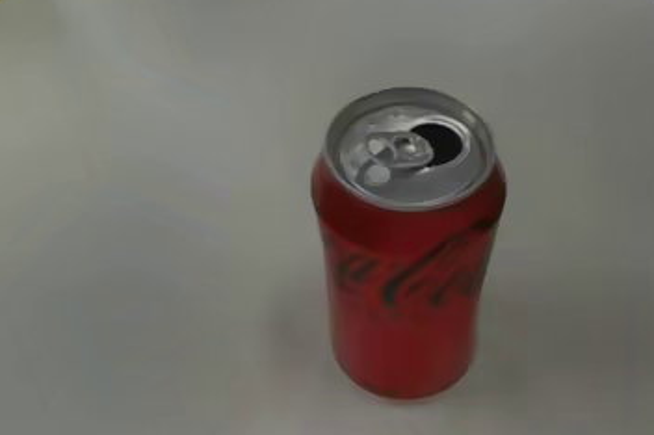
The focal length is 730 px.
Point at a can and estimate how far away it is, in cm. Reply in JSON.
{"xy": [407, 244], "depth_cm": 22.6}
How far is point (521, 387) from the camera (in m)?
0.32
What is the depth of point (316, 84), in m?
0.43
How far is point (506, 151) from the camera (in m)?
0.41
